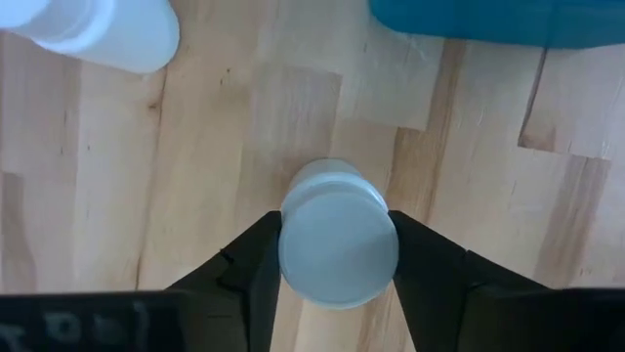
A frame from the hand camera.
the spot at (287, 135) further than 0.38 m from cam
no

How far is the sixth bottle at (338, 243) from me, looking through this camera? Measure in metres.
0.092

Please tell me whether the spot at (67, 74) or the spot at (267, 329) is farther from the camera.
spot at (67, 74)

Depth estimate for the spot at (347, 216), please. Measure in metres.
0.091

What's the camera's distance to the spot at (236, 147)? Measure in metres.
0.161

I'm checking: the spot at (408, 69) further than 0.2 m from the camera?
no

